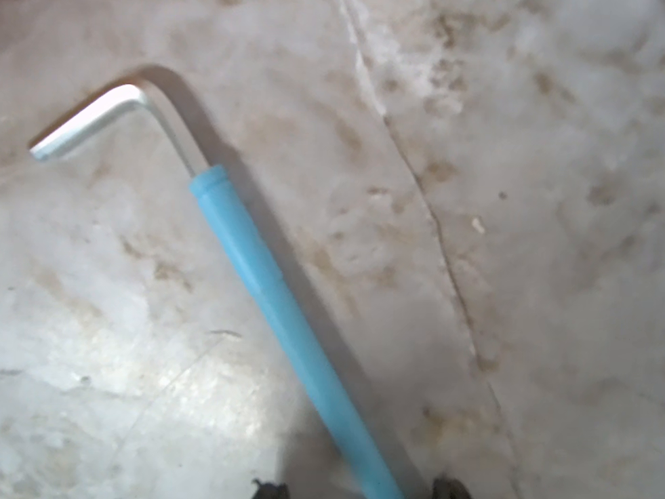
range to the surface at <263, 105>: 8.5 cm
the surface at <272, 108> range from camera: 8.5 cm
the surface at <367, 158> distance from lens: 8.5 cm
the surface at <348, 372> camera depth: 9.3 cm
depth to the surface at <28, 34>: 8.8 cm
